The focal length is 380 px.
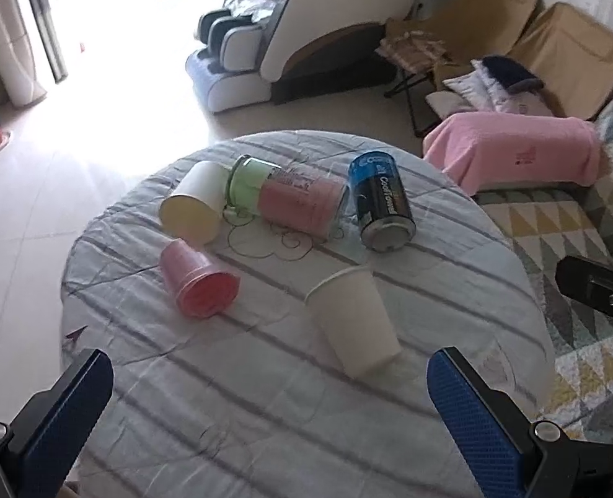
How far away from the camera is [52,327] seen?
1.071 m

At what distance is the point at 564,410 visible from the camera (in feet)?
2.099

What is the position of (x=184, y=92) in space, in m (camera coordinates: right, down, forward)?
(-0.688, -0.904, 1.986)

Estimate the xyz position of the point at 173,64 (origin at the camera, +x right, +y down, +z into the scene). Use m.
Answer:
(-0.862, -1.229, 2.212)

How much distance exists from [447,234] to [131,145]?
5.415 ft

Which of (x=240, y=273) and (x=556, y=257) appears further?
(x=556, y=257)

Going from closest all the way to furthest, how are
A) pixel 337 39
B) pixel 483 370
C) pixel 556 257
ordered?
1. pixel 483 370
2. pixel 556 257
3. pixel 337 39

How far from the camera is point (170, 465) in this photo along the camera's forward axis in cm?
28.4

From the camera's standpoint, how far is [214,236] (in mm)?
427

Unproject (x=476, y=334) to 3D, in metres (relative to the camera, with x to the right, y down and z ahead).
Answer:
(0.188, 0.093, 0.382)

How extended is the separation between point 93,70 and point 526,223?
273.5 centimetres

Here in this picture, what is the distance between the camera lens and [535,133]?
0.913 meters

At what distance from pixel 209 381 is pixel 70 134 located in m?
1.966

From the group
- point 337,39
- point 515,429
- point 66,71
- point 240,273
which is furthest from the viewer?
point 66,71

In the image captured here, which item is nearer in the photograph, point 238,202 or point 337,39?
point 238,202

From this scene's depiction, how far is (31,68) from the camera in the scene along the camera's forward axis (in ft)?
5.941

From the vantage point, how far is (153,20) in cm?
241.0

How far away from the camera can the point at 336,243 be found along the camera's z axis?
1.481ft

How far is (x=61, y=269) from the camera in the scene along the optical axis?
1.216 meters

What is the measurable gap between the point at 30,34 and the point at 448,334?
107.29 inches

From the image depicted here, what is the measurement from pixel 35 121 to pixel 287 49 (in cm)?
159.3

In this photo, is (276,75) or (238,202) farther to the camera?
(276,75)

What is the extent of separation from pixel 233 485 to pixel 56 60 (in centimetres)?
289.8
